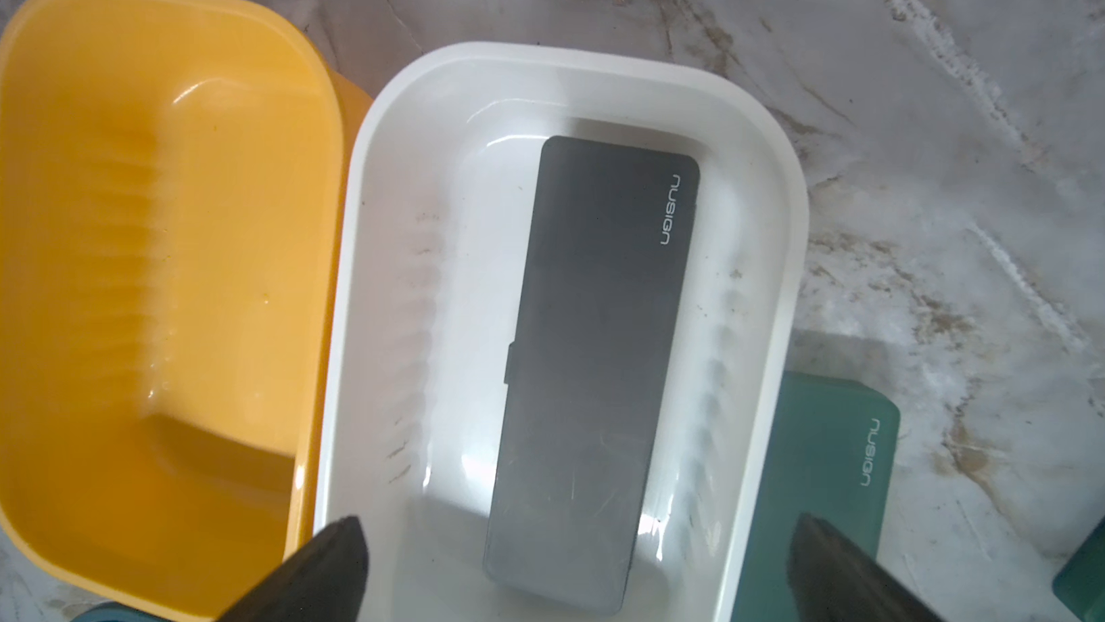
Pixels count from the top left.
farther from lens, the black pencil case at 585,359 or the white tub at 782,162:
the black pencil case
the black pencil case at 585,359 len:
0.193 m
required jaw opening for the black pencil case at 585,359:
0.070 m
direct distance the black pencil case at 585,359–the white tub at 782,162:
0.106 m
